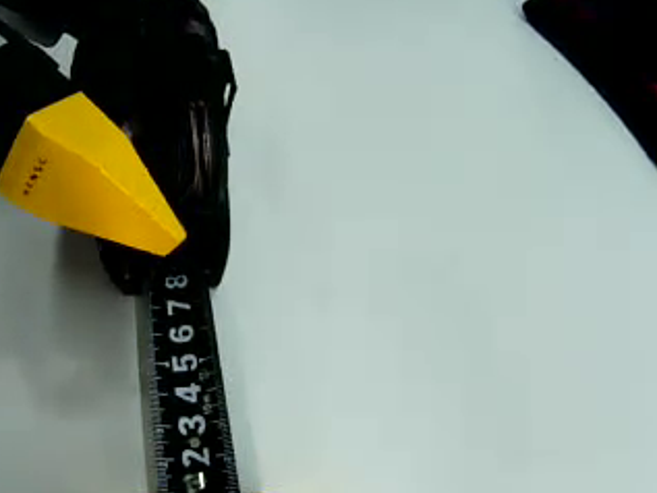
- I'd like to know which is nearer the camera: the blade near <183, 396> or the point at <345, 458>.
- The blade near <183, 396> is nearer.
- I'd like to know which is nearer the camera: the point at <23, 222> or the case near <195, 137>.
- The case near <195, 137> is nearer.
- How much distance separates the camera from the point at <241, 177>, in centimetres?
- Around 19.5 centimetres.
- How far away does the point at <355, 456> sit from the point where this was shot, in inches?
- The depth is 5.4 inches.
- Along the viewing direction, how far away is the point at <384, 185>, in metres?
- Somewhere near 0.207 metres.
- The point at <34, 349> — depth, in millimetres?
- 132 millimetres.
